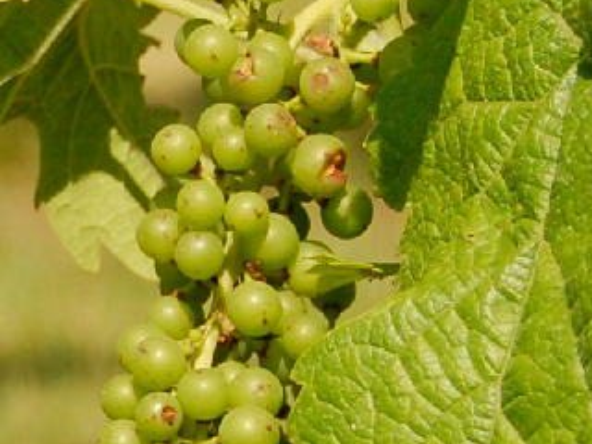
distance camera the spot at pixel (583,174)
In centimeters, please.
Approximately 36.8 centimeters.
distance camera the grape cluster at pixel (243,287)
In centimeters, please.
Approximately 41.2 centimeters.
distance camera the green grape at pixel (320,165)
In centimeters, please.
Approximately 41.5 centimeters.
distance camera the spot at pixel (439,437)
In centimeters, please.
Approximately 37.6 centimeters.
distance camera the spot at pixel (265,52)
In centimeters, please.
Approximately 41.2 centimeters.
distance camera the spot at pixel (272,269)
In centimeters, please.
Approximately 41.8 centimeters.
